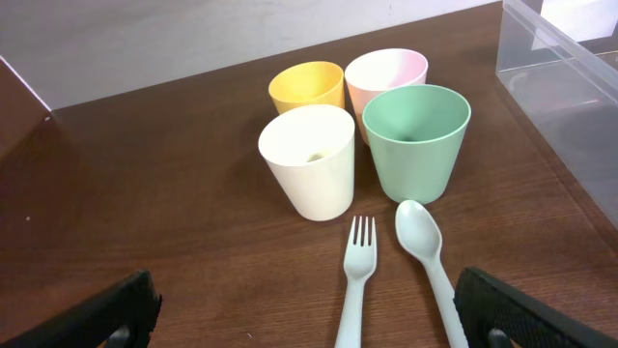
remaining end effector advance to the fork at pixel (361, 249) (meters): 0.131
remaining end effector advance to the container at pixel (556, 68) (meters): 0.199
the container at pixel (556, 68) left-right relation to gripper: right
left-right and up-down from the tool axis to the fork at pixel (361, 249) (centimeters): right by 4.2 / down by 9.4
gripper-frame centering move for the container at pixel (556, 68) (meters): right by 0.203 / up by 0.039
